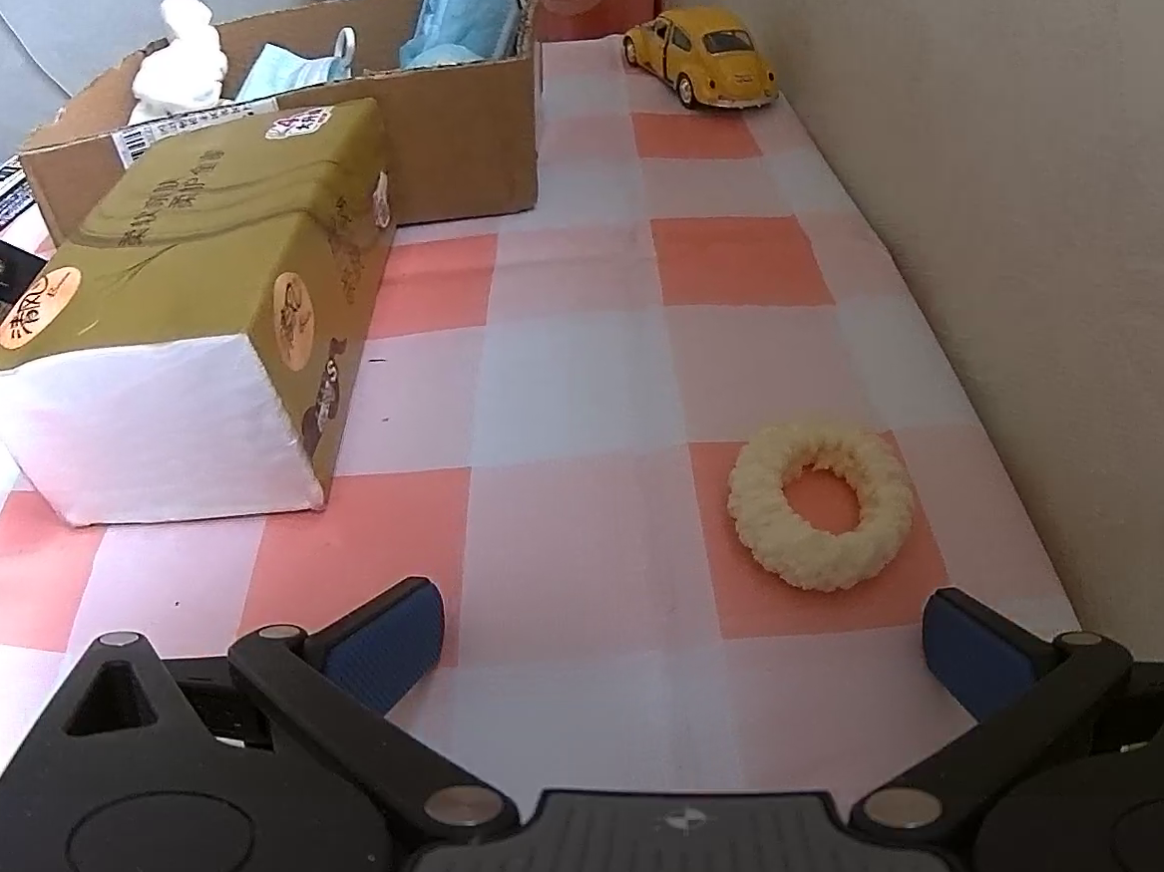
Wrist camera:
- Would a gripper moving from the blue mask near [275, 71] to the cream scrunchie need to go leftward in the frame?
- No.
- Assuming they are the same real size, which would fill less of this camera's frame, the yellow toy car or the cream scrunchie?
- The yellow toy car.
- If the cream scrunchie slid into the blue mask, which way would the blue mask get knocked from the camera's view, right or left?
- Left.
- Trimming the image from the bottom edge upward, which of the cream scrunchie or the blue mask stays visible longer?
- The blue mask.
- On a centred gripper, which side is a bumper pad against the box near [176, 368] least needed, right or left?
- Right.
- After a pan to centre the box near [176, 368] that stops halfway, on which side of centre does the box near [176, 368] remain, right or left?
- Left.
